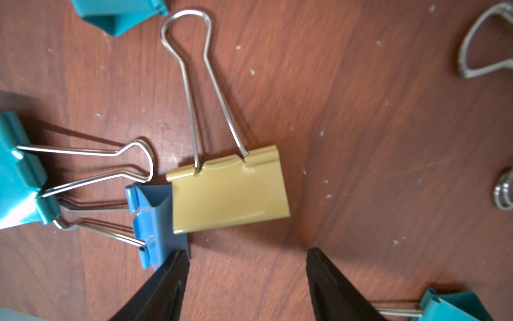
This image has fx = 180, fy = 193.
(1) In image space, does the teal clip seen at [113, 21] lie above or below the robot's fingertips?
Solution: Above
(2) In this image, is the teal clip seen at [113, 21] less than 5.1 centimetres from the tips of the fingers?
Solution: No
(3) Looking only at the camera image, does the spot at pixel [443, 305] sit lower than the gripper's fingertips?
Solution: Yes
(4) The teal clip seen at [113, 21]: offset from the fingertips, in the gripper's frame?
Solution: Left by 5.1 centimetres, up by 10.0 centimetres and forward by 1.7 centimetres
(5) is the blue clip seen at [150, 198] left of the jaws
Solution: Yes
